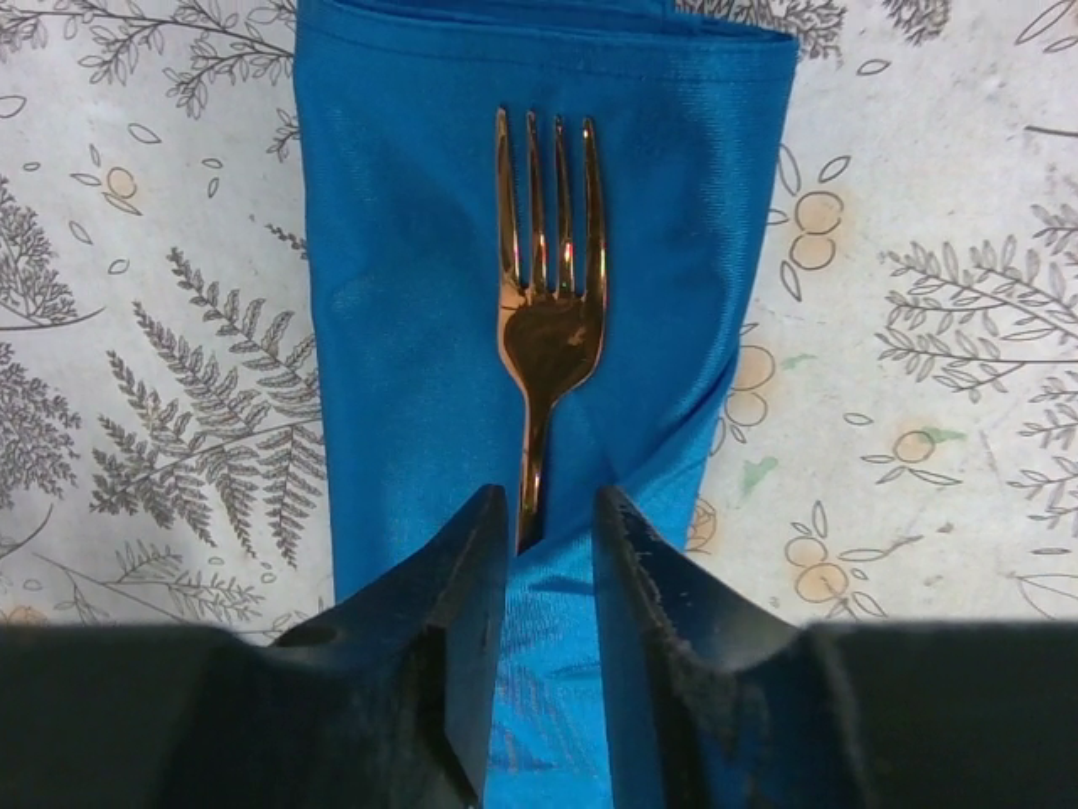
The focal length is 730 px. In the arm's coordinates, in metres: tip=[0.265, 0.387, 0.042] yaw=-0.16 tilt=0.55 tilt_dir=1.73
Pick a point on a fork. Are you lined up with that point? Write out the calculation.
Fork: pixel (553, 312)
Spot straight below the gripper: (564, 465)
Error right in the picture ≈ -0.003 m
Error up in the picture ≈ 0.035 m
Picture right, in the arm's axes = (cos(yaw), sin(yaw)) = (cos(-0.16), sin(-0.16)) = (0.987, -0.159)
Picture up, in the arm's axes = (-sin(yaw), cos(yaw)) = (0.159, 0.987)
Move = error right * picture right + error up * picture up = -0.003 * (0.987, -0.159) + 0.035 * (0.159, 0.987) = (0.003, 0.035) m
New position = tip + move = (0.265, 0.387) + (0.003, 0.035) = (0.268, 0.422) m
Distance to move = sqrt(0.003^2 + 0.035^2) = 0.035 m
Lined up (within 0.02 m)? 0.035 >= 0.02, so no
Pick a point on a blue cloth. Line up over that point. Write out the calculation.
Blue cloth: pixel (410, 71)
Spot straight below the gripper: (564, 465)
Error right in the picture ≈ -0.030 m
Error up in the picture ≈ 0.082 m
Picture right, in the arm's axes = (cos(yaw), sin(yaw)) = (cos(-0.16), sin(-0.16)) = (0.987, -0.159)
Picture up, in the arm's axes = (-sin(yaw), cos(yaw)) = (0.159, 0.987)
Move = error right * picture right + error up * picture up = -0.030 * (0.987, -0.159) + 0.082 * (0.159, 0.987) = (-0.017, 0.086) m
New position = tip + move = (0.265, 0.387) + (-0.017, 0.086) = (0.248, 0.473) m
Distance to move = sqrt((-0.017)^2 + 0.086^2) = 0.088 m
Lined up before moving (within 0.02 m)? 0.088 >= 0.02, so no
